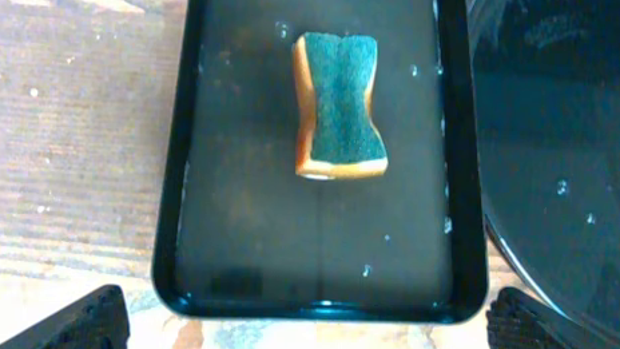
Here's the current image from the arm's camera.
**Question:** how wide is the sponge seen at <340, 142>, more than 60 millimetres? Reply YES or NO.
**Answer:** NO

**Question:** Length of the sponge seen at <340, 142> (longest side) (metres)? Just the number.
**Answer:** 0.093

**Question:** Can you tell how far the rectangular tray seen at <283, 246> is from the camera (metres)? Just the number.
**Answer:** 0.271

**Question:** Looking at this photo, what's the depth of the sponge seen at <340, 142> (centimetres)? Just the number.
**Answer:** 26.7

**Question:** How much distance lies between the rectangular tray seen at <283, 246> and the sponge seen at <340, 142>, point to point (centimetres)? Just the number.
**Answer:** 7.3

